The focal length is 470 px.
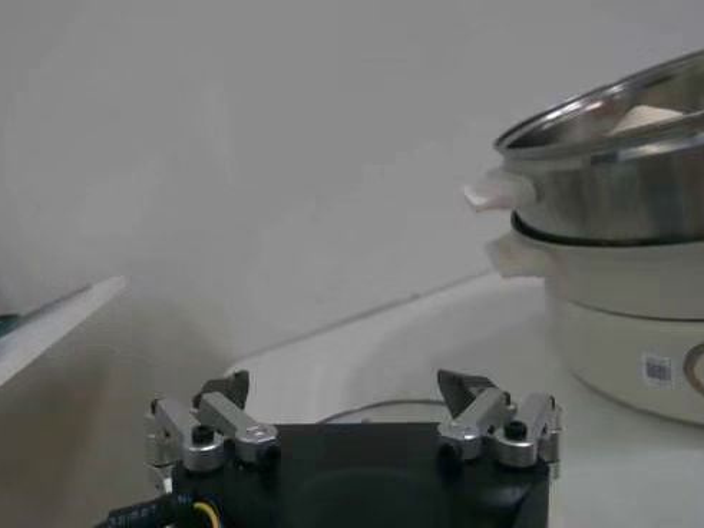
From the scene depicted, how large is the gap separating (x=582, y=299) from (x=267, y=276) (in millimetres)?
473

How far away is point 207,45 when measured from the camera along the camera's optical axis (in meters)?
0.631

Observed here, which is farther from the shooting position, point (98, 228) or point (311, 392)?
point (98, 228)

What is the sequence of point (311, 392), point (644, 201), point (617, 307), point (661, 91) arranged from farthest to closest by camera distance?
point (311, 392)
point (661, 91)
point (617, 307)
point (644, 201)

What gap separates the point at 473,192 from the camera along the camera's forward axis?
0.397 m

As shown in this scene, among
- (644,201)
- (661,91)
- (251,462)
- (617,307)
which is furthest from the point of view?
(661,91)

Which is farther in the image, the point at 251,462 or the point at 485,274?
the point at 485,274

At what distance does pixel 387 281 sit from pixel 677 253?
46.7cm

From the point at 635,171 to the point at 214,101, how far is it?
1.779ft

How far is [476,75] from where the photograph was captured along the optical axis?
650 mm

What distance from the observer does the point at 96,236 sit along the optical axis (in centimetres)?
70.1

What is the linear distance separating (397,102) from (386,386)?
0.382 m

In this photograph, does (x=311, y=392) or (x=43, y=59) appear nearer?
(x=311, y=392)

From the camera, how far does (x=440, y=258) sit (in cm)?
72.4

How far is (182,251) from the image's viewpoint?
0.711 metres

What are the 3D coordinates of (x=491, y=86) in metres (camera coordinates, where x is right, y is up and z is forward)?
(0.188, 0.240, 0.654)

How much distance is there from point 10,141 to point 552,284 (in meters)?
0.746

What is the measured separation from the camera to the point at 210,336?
0.751 m

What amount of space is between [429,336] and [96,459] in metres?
0.648

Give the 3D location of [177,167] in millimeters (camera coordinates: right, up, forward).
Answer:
(-258, 142, 675)

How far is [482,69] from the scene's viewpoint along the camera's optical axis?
648 mm

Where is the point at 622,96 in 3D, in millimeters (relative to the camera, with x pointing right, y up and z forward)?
(265, 164, 480)

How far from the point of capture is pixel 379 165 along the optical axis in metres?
0.682
